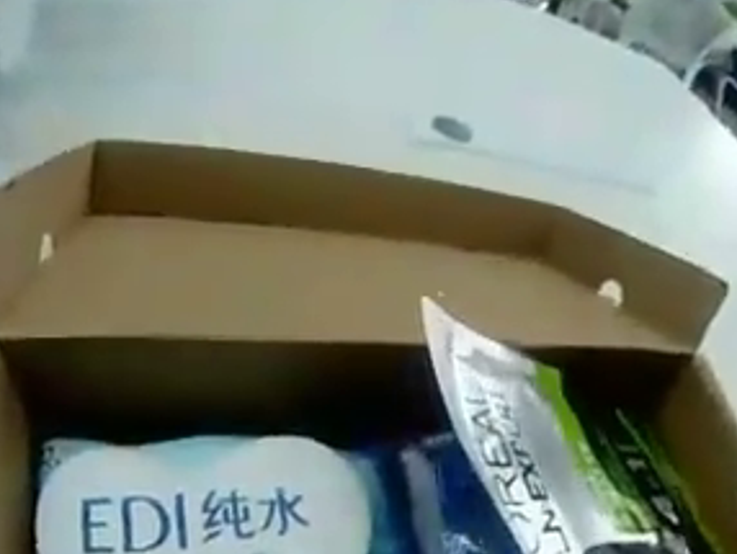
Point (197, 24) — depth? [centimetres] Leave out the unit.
51.7

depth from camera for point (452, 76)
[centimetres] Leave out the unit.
57.7

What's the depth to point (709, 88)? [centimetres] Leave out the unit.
261.9

